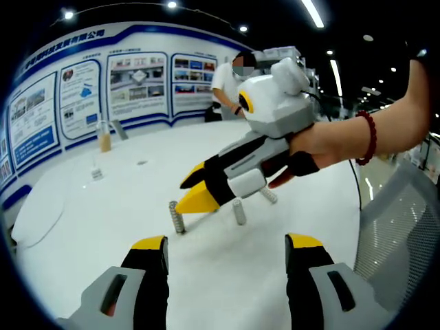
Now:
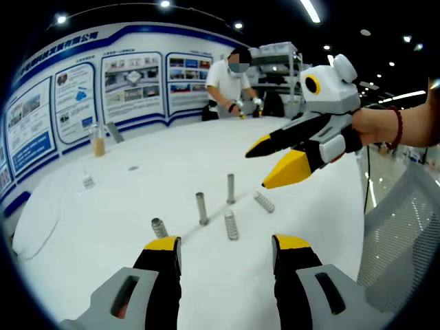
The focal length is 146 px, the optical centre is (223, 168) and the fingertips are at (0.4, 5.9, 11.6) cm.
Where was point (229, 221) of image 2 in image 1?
[237, 209]
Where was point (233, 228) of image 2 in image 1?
[241, 214]
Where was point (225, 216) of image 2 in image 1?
[233, 204]
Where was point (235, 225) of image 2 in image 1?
[243, 212]
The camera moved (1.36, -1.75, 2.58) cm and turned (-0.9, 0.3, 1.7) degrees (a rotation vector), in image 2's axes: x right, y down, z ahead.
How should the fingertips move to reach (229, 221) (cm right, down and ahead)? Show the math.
In image 1: (237, 209)
Lens distortion: too large to triangulate
Depth ≈ 21.6 cm
Right of the camera ≈ 1.0 cm
Down from the camera ≈ 8.3 cm
From the fingertips = (right, down, depth) - fingertips = (1.0, 8.3, 21.6) - (0.4, 5.9, 11.6) = (0.6, 2.4, 10.0) cm
Is that point where the fingertips would close? no
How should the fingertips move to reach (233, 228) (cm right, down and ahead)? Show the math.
In image 1: (241, 214)
Lens distortion: too large to triangulate
Depth ≈ 20.5 cm
Right of the camera ≈ 1.4 cm
Down from the camera ≈ 8.9 cm
From the fingertips = (right, down, depth) - fingertips = (1.4, 8.9, 20.5) - (0.4, 5.9, 11.6) = (1.0, 3.0, 8.9) cm
Is that point where the fingertips would close? no
